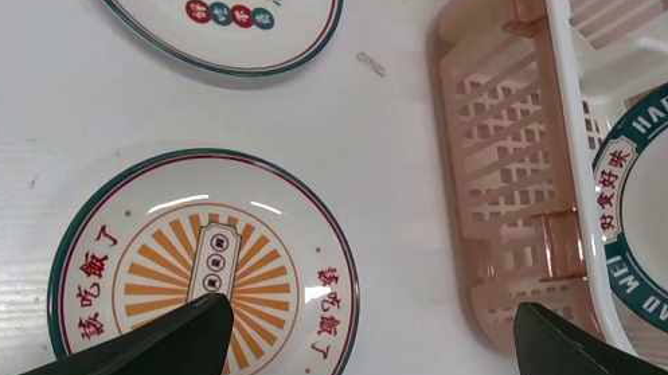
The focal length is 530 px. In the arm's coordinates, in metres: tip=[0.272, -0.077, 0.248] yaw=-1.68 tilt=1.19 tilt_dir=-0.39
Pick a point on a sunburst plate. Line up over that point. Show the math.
Sunburst plate: pixel (210, 274)
Spot straight below the gripper: (178, 340)
Offset right in the image ≈ 0.016 m
Offset up in the image ≈ 0.043 m
Image right, in the arm's axes = (cos(yaw), sin(yaw)) = (cos(-1.68), sin(-1.68)) = (-0.109, -0.994)
Image up, in the arm's axes = (-sin(yaw), cos(yaw)) = (0.994, -0.109)
Move = offset right × image right + offset up × image up = 0.016 × (-0.109, -0.994) + 0.043 × (0.994, -0.109) = (0.041, -0.021) m
Target = tip + move = (0.272, -0.077) + (0.041, -0.021) = (0.313, -0.098) m
Distance to move = √(0.041² + (-0.021)²) = 0.046 m
Lined up before the move (within 0.02 m)? 0.046 ≥ 0.02, so no
